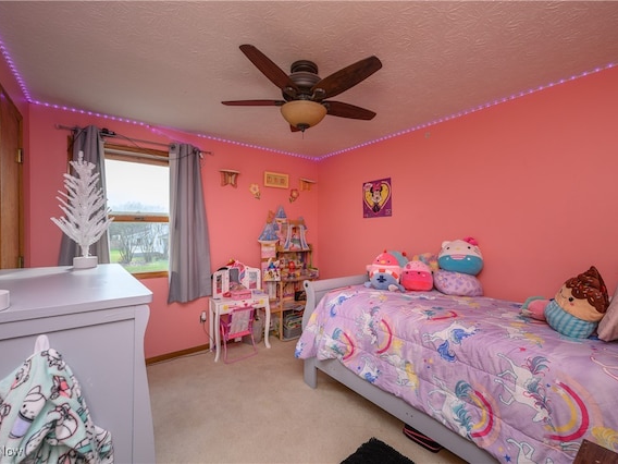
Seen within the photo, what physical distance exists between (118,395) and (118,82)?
6.96 ft

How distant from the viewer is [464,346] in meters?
1.50

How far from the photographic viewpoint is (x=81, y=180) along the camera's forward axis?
1.73 metres

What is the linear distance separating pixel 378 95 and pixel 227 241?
223 centimetres

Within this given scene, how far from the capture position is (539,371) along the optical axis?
1.25 meters

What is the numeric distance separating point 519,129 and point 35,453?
10.0 feet

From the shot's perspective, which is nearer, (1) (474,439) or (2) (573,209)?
(1) (474,439)

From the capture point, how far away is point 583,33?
1.52 m

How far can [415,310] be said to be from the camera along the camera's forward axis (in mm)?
1906

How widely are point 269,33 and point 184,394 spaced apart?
2631 mm

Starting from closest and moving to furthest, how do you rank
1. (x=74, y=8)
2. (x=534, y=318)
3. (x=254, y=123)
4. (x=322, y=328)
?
(x=74, y=8) < (x=534, y=318) < (x=322, y=328) < (x=254, y=123)

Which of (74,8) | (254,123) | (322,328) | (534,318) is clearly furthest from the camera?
(254,123)

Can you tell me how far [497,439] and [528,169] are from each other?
1860 millimetres

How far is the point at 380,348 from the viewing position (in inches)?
74.6

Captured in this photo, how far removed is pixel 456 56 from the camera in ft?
5.65

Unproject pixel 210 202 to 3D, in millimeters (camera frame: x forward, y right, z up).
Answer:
(3249, -1118, 339)

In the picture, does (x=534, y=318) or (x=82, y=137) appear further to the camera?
(x=82, y=137)

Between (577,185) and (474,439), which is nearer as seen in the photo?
(474,439)

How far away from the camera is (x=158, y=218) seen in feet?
9.90

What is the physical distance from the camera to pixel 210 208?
3255 mm

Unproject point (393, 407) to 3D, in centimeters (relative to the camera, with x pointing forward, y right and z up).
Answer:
(182, 54, -112)

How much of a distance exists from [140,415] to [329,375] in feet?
5.76

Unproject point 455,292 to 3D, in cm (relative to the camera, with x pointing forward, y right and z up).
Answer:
(237, 122, -50)
